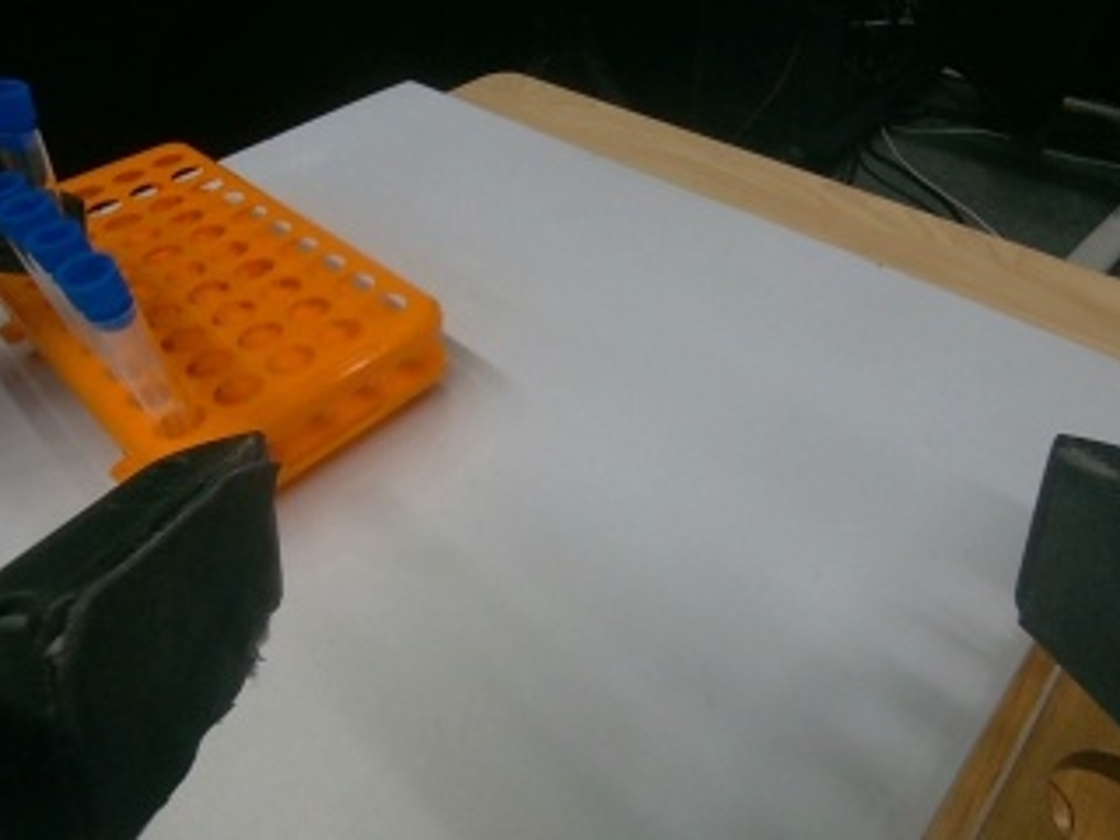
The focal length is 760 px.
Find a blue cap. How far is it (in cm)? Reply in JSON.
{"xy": [89, 274], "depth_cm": 21.9}
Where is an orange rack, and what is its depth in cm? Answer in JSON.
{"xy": [295, 330], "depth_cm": 30.2}
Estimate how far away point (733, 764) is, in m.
0.221
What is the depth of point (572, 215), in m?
0.441
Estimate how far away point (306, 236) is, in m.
0.350
